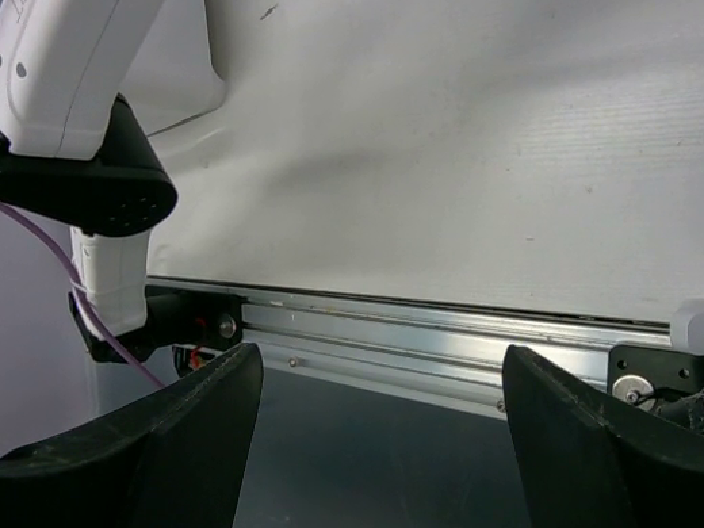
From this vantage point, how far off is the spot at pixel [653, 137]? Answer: 35.3 cm
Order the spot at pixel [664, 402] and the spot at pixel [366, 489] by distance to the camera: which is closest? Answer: the spot at pixel [664, 402]
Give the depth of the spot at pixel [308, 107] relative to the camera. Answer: 54.1 cm
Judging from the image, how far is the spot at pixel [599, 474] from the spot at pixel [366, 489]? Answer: 50.7 cm
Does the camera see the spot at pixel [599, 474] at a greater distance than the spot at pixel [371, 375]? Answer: no
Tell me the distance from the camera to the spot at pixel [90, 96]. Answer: 30.9 cm
